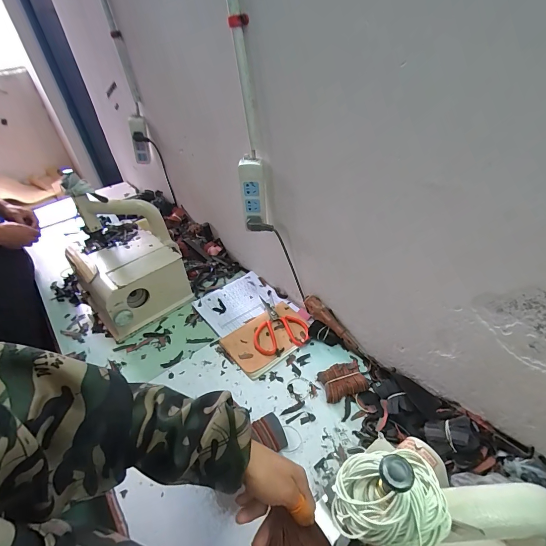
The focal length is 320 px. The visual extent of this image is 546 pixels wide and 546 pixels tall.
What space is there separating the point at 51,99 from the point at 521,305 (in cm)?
289.6

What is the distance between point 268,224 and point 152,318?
1.350ft

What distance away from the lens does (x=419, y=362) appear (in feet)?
1.973

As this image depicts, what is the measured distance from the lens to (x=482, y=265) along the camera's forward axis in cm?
42.3

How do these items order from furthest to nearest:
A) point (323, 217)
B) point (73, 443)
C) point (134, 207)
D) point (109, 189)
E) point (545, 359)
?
1. point (109, 189)
2. point (134, 207)
3. point (323, 217)
4. point (545, 359)
5. point (73, 443)

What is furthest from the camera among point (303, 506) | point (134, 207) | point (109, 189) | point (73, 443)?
point (109, 189)

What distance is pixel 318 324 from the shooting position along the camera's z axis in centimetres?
76.1

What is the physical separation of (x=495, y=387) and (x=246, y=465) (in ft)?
1.327

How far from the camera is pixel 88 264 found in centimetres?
86.5

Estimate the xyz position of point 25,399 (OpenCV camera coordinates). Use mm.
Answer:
(-231, 118, 298)

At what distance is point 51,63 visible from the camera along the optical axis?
1.948 metres

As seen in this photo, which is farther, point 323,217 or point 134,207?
point 134,207

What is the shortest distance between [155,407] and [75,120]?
2.655 metres

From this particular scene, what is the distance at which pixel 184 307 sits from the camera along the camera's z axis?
2.950 feet

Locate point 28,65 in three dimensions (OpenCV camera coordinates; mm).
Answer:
(-1551, -1315, 2026)

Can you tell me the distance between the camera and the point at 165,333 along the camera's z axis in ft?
2.741

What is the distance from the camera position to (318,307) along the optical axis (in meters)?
0.749

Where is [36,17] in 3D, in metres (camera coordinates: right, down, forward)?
(-1.255, -1.358, 1.702)

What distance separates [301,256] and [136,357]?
468mm

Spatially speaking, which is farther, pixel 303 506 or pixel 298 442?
pixel 298 442

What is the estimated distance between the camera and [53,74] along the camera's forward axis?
2026 millimetres

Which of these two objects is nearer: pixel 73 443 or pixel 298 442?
pixel 73 443

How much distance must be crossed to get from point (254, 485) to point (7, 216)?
3.589ft
